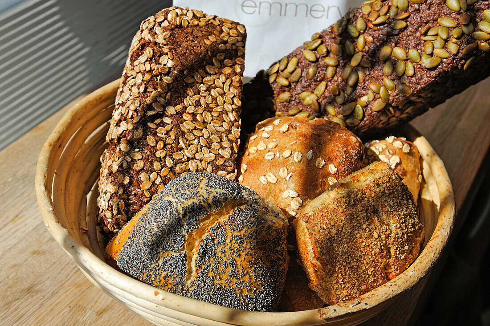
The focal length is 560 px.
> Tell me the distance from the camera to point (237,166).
41.4 cm.
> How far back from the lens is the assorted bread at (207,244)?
33.5 cm from the camera.
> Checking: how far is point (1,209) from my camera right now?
46.6 cm from the camera.
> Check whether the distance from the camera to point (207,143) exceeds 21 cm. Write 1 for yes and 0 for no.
1
